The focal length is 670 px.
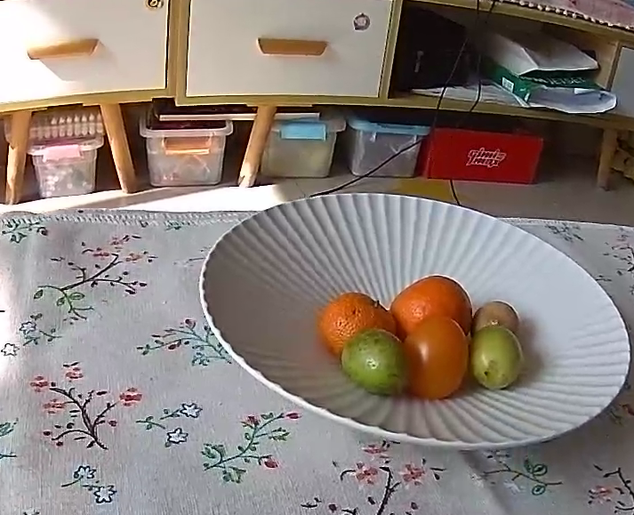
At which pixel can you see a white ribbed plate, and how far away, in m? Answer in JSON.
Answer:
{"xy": [260, 262], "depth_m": 0.342}

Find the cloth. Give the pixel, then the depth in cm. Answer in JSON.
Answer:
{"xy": [3, 405], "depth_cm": 26.9}

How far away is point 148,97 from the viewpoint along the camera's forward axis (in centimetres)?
111.6

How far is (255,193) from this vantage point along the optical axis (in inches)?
49.41

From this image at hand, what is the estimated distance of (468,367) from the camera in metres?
0.308

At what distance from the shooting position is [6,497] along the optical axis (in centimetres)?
22.5

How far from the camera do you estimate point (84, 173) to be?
118.3 cm

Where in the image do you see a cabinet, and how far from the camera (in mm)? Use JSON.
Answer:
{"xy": [180, 40], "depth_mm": 1076}

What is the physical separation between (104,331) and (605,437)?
0.850 ft

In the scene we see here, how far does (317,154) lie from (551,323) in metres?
1.021

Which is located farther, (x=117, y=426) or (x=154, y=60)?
(x=154, y=60)

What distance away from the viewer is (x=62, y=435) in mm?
258

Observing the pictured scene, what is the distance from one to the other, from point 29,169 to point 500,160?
970mm

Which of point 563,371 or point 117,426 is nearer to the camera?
point 117,426

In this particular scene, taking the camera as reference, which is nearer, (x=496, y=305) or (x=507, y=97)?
(x=496, y=305)

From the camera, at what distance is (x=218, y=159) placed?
1251 millimetres

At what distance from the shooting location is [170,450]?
260 millimetres

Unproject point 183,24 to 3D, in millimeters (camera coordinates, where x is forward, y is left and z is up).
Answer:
(1062, 222, 401)

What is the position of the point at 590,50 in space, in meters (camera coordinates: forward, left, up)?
(1.375, -0.607, 0.496)

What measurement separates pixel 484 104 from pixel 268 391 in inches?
44.70
